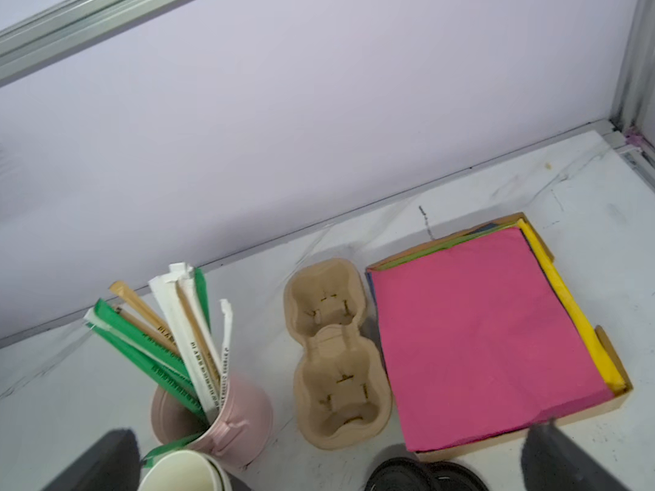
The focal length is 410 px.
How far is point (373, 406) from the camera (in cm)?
45.5
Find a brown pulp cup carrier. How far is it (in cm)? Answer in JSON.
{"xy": [336, 360], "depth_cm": 48.0}
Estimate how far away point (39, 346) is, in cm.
70.1
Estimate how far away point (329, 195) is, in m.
0.648
